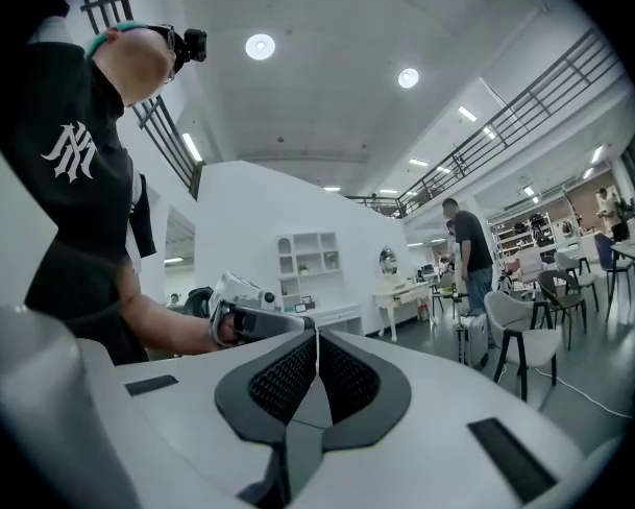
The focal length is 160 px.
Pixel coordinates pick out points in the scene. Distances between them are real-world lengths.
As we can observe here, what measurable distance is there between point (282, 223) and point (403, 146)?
16.854 feet

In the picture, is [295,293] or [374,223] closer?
[295,293]

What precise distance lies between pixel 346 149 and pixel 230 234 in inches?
203.51

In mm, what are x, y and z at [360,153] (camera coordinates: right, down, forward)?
(1627, -3841, 5305)

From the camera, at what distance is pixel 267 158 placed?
5201mm

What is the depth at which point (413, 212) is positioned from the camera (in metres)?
4.30

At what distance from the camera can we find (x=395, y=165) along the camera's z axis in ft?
16.38

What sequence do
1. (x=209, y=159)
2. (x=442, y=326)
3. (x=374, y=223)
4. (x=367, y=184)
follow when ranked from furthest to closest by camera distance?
(x=367, y=184), (x=209, y=159), (x=374, y=223), (x=442, y=326)

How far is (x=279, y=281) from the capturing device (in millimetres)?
2138

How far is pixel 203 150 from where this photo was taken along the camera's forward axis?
358.2 centimetres

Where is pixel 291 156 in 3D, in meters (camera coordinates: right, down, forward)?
(-0.975, -3.642, 5.297)

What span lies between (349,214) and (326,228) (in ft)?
1.80

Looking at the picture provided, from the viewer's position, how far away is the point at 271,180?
254.0 cm

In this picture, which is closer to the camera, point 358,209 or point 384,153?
point 358,209

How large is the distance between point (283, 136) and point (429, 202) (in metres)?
4.92

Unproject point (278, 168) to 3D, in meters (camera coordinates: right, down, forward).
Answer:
(-1.549, -3.454, 5.775)

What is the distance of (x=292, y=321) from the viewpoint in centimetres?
14.8

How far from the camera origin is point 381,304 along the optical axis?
7.778ft

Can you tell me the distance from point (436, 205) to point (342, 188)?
15.236 ft

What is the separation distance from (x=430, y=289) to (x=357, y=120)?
5.08 meters

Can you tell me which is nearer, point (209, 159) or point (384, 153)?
point (209, 159)

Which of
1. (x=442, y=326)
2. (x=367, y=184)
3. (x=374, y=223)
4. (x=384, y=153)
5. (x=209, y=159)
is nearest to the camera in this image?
(x=442, y=326)

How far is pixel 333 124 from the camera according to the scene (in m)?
4.12
